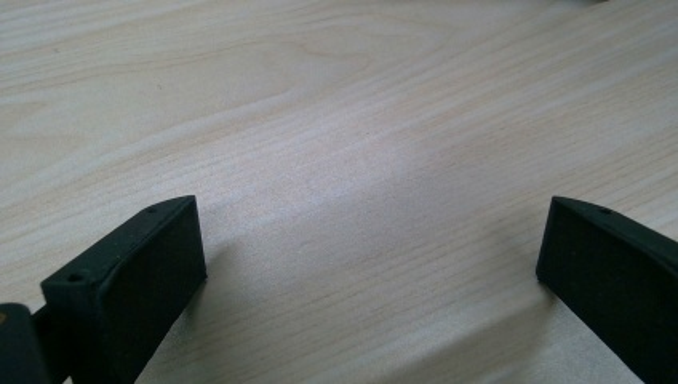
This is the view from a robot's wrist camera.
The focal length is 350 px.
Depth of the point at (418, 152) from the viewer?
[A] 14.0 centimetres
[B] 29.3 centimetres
A
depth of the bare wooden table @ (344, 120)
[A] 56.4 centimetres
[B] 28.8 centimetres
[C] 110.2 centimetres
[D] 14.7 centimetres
D
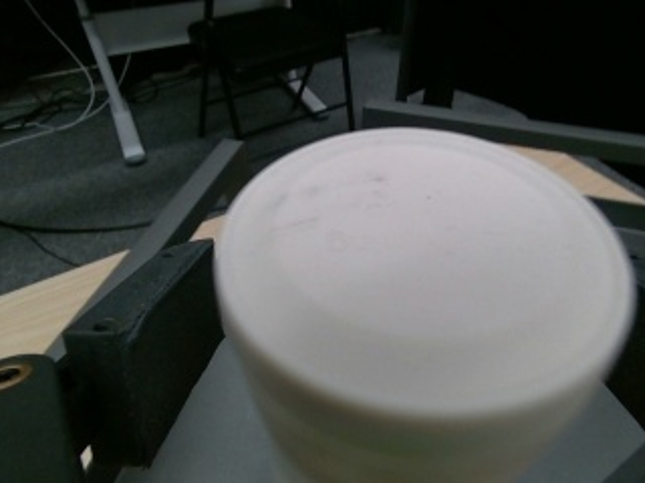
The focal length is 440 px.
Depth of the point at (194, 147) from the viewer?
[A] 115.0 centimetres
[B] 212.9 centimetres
B
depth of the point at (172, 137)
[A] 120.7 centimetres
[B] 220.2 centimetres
B
